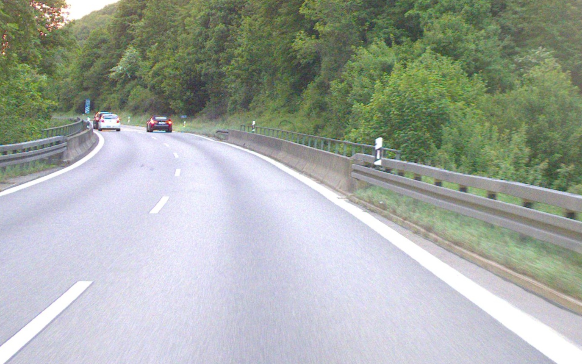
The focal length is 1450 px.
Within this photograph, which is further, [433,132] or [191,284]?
[433,132]

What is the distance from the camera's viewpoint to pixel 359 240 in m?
20.6

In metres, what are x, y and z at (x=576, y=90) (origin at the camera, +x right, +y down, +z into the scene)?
(14.13, -4.48, 71.65)

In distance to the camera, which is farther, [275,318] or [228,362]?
[275,318]

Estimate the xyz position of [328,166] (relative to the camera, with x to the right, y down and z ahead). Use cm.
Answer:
(116, -47, 4418)

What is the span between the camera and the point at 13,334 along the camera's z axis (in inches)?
438

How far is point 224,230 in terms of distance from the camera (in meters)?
22.4

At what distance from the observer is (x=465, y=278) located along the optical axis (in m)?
15.7

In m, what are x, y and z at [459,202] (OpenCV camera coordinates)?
(2.45, 0.30, 21.06)

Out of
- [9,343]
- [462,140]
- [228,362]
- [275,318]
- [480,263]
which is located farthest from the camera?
[462,140]

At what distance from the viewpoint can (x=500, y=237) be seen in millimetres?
18085

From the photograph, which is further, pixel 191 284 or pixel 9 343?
pixel 191 284

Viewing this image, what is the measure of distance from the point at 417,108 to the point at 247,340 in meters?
55.8

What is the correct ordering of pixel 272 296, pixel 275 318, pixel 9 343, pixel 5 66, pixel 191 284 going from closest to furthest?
pixel 9 343, pixel 275 318, pixel 272 296, pixel 191 284, pixel 5 66

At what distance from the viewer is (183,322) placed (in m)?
11.8

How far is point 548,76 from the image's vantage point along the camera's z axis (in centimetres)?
7260

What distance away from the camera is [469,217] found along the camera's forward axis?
21178 millimetres

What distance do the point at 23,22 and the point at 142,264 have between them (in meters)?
35.6

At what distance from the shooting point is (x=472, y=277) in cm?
1579

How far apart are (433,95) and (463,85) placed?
8.13 feet

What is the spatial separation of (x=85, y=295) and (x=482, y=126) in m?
52.4

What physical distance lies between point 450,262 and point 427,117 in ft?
161

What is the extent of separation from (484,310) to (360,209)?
1507 cm
